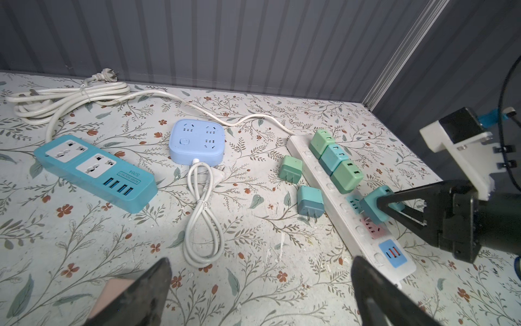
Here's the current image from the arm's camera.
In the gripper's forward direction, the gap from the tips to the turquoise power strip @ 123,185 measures 15.2 cm.
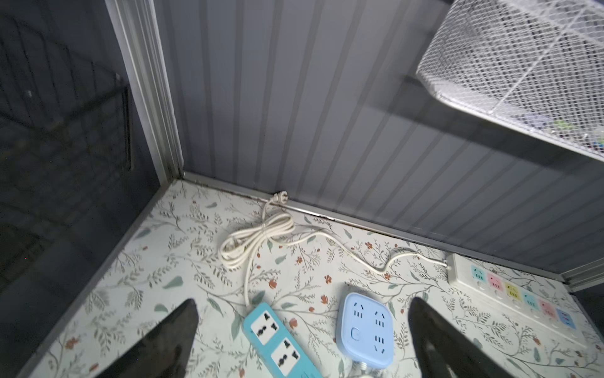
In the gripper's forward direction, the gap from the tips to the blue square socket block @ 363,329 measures 16.9 cm.
